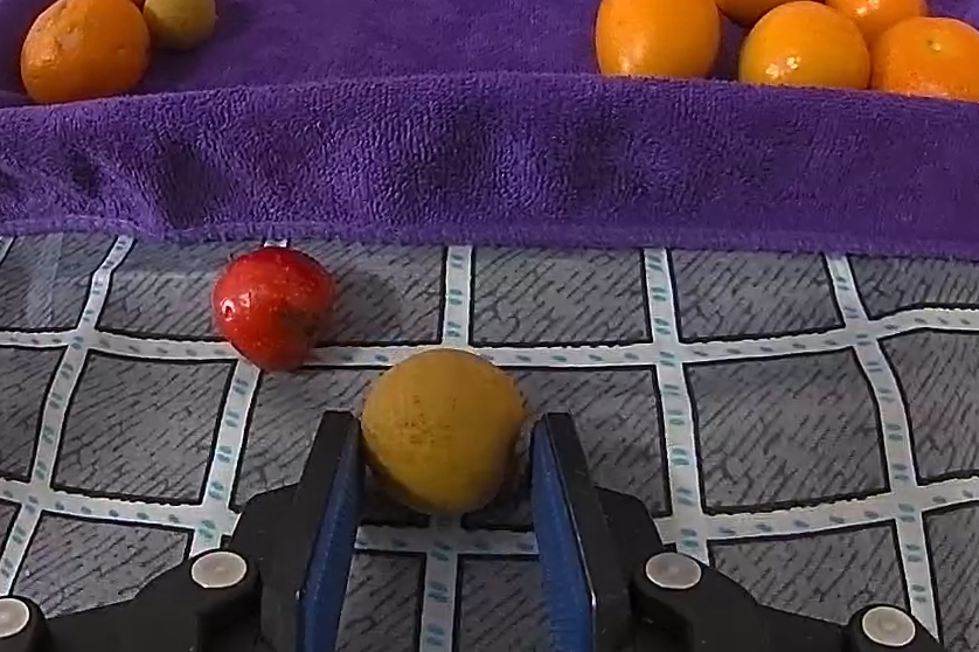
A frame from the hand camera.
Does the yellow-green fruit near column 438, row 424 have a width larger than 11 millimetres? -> yes
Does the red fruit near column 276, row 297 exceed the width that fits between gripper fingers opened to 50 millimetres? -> no
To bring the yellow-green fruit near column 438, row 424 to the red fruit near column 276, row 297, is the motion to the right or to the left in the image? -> left
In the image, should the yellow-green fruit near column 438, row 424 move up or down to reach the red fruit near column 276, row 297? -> up
